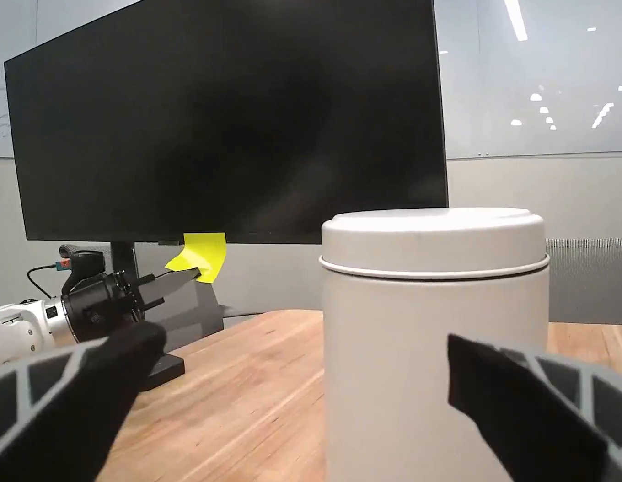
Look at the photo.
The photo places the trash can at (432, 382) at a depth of 273 mm.
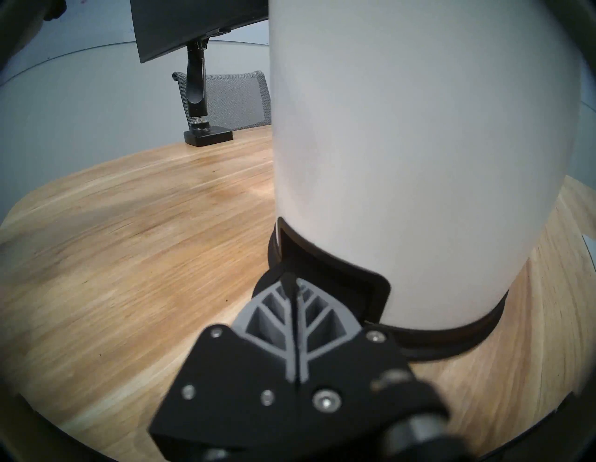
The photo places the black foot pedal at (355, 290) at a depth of 104 mm.
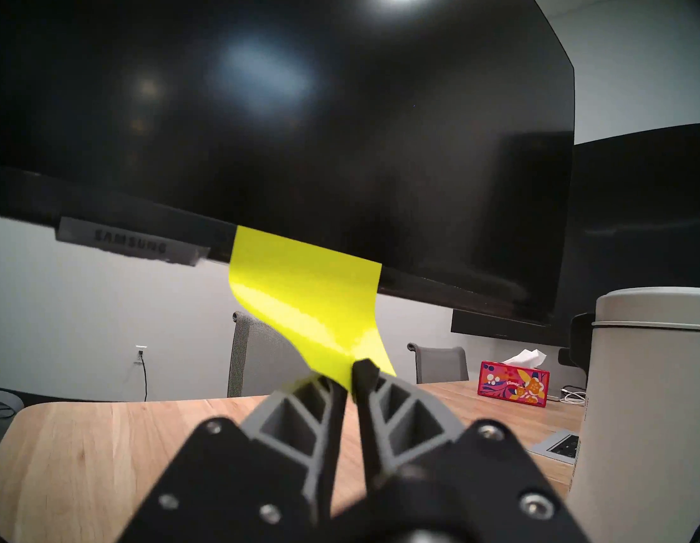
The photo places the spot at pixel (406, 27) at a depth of 159 mm.
